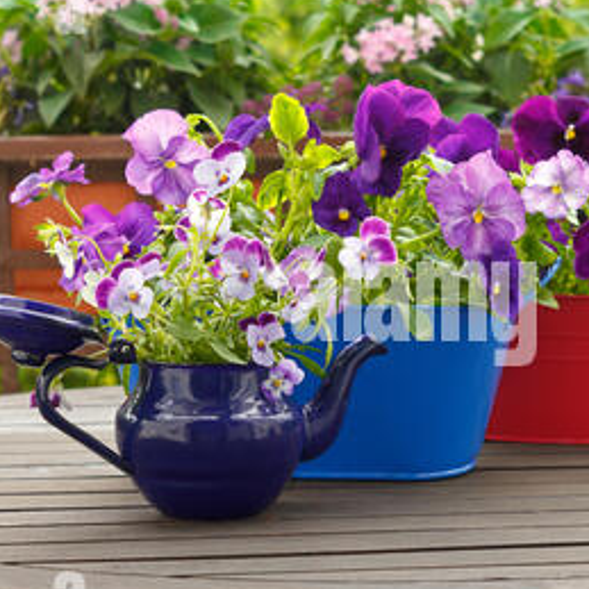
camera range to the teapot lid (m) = 1.12
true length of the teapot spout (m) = 0.09
